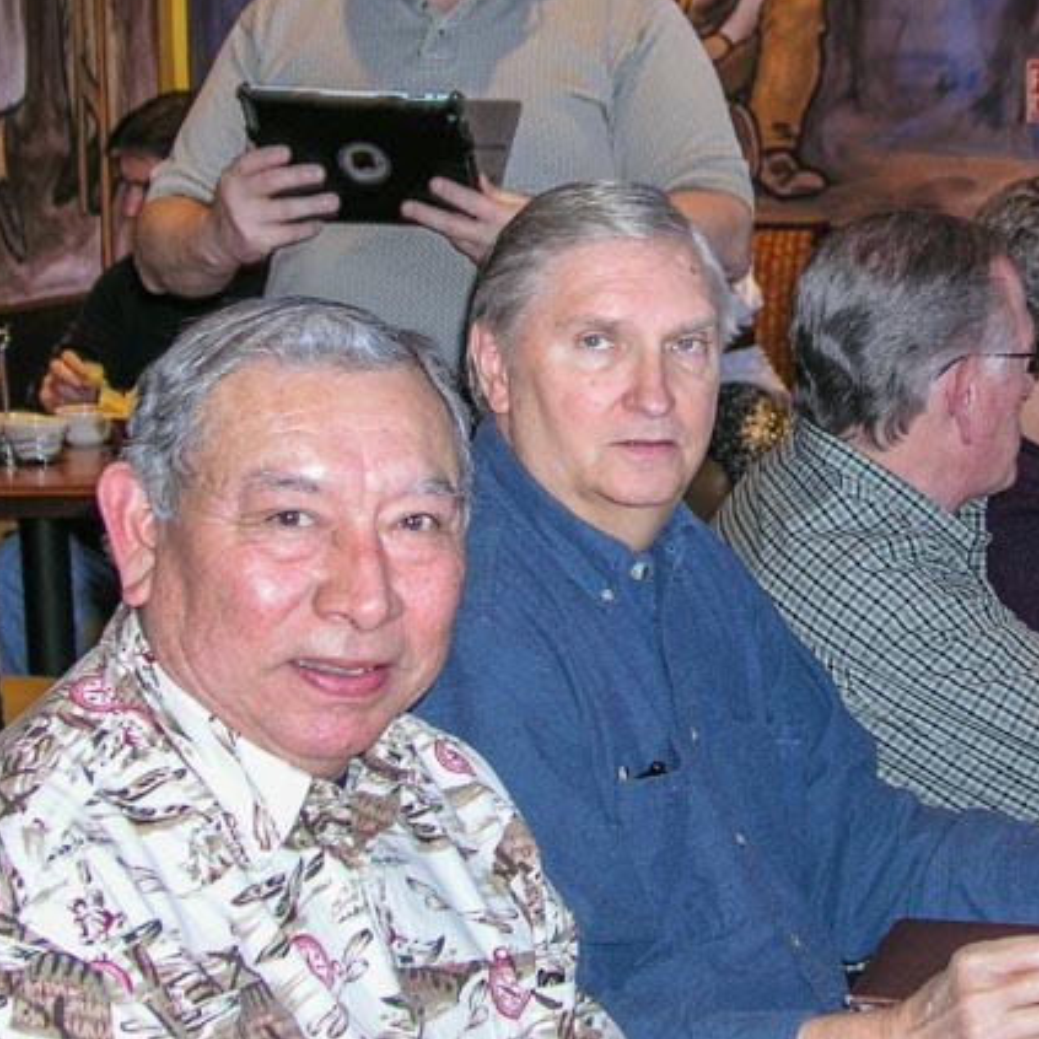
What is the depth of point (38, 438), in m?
4.387
